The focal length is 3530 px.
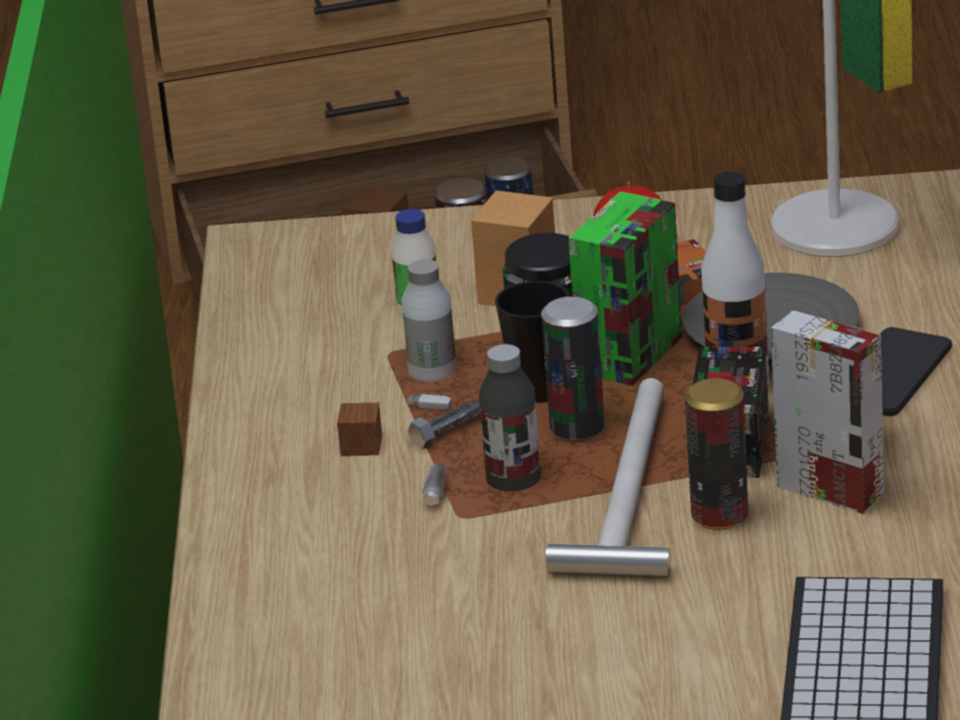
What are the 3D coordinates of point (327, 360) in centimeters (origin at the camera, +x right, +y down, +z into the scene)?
(-15.3, 0.1, 355.5)

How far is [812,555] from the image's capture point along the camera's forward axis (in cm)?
318.3

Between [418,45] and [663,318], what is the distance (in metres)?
1.523

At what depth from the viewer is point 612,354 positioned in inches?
136.16

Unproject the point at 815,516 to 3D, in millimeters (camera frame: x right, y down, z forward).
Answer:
(308, 143, 3238)

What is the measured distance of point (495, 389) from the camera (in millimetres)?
3267

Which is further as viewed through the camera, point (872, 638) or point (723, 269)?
point (723, 269)

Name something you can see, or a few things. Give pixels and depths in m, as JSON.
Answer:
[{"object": "plug", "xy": [434, 484], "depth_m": 3.297}]

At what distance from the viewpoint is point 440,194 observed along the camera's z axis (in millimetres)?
4939

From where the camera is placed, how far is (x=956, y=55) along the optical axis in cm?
550.3

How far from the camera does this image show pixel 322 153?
4.997 metres

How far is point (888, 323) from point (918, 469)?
27.8 cm

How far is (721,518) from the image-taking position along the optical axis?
3220 mm

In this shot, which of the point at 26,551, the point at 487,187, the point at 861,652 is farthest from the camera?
the point at 487,187

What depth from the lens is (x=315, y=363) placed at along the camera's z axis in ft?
11.652

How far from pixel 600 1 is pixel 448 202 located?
960 mm

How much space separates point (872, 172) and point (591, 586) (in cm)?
212.5
